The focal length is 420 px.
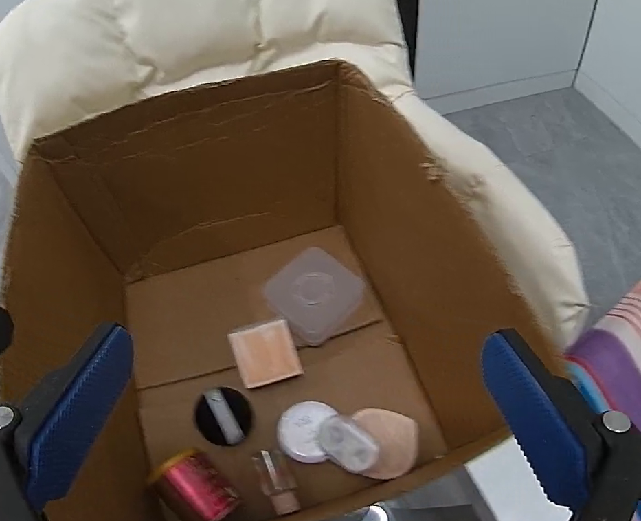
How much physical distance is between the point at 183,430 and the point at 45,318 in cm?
17.7

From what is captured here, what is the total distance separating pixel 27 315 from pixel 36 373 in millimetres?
38

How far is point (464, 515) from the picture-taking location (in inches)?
25.17

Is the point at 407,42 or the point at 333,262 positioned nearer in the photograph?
the point at 333,262

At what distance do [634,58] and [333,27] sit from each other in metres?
1.215

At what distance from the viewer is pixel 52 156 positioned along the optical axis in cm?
29.0

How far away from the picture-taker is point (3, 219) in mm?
1116

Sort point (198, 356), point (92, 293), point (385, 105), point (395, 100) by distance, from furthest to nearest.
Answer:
point (395, 100), point (198, 356), point (92, 293), point (385, 105)

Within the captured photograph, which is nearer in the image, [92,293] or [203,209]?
[92,293]

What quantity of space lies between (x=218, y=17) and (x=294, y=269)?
1.005ft

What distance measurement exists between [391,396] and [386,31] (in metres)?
0.407

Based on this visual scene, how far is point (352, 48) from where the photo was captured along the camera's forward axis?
462mm

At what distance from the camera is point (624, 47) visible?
100.9 centimetres

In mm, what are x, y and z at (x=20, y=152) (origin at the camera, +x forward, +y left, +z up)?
(378, 338, 111)

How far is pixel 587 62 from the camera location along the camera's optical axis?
1201mm

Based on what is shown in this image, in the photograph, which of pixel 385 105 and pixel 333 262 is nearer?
pixel 385 105

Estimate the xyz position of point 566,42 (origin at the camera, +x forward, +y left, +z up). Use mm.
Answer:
(1143, -870, 718)

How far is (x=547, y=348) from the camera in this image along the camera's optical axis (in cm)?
18.1

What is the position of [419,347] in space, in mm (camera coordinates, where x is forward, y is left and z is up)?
(362, -87, -78)

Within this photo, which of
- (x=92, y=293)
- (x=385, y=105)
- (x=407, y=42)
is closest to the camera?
(x=385, y=105)

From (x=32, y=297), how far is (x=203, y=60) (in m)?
0.352

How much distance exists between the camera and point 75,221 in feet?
1.121

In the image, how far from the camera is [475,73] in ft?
3.772
